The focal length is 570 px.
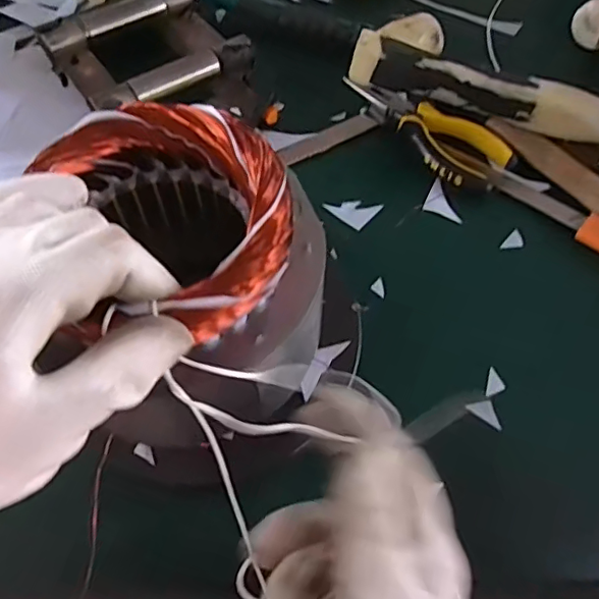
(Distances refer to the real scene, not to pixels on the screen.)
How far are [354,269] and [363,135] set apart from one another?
0.139 meters

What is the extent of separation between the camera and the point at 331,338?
1.196ft

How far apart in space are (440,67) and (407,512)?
336 millimetres

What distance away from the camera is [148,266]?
0.712 feet

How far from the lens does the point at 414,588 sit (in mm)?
221

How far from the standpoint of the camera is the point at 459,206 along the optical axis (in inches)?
17.09

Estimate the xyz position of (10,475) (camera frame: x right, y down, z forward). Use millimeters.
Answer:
(-96, 58, 191)

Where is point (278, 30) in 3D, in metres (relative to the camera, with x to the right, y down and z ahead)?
(-0.020, -0.254, 0.541)

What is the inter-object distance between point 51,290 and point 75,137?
0.109 m

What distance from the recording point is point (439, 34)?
1.655 feet

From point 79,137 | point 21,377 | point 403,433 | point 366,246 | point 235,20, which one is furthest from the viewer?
point 235,20

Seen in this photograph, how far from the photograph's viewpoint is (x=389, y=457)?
0.241 m

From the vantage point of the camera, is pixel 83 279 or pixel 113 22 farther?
pixel 113 22

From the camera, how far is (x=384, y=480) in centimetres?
23.7

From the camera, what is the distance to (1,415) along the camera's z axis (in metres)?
0.185

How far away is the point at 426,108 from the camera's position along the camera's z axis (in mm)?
472

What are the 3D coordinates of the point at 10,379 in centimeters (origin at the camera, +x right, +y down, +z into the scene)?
(-9.4, 2.6, 18.6)

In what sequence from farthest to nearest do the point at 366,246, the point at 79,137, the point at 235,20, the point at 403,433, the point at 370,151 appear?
the point at 235,20, the point at 370,151, the point at 366,246, the point at 79,137, the point at 403,433

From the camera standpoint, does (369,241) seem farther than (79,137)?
Yes

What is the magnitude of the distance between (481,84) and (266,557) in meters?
0.364

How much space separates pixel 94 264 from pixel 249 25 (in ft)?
1.434

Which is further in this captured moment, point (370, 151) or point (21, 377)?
point (370, 151)

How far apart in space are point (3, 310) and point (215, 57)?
341 millimetres
